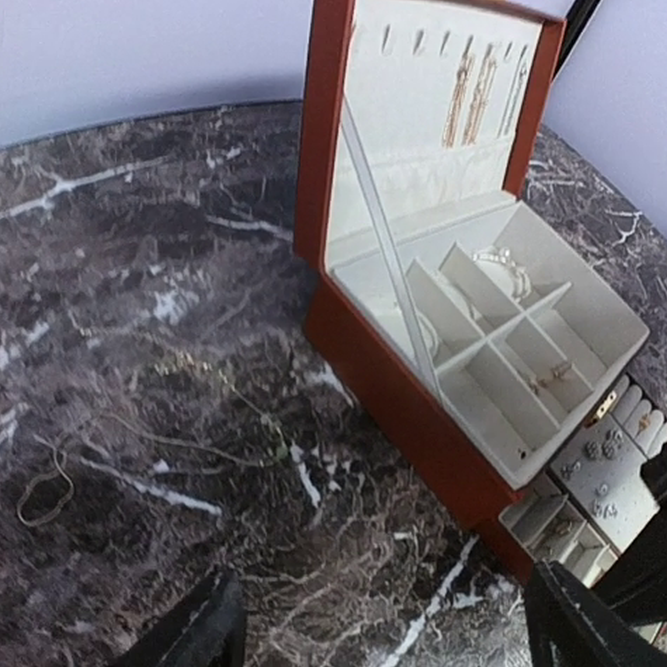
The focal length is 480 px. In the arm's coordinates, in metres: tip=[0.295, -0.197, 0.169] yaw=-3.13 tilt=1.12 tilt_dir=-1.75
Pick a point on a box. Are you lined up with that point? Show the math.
Box: pixel (466, 325)
Spot straight below the gripper: (276, 630)
Error right in the image ≈ 0.110 m
Error up in the image ≈ 0.201 m
Image right, in the arm's axes = (cos(yaw), sin(yaw)) = (cos(-3.13), sin(-3.13)) = (-1.000, -0.012)
Image up, in the arm's axes = (-sin(yaw), cos(yaw)) = (0.012, -1.000)
Move = error right × image right + error up × image up = 0.110 × (-1.000, -0.012) + 0.201 × (0.012, -1.000) = (-0.108, -0.202) m
New position = tip + move = (0.295, -0.197) + (-0.108, -0.202) = (0.187, -0.399) m
Distance to move = √((-0.108)² + (-0.202)²) = 0.229 m
Lined up (within 0.02 m)? 0.229 ≥ 0.02, so no
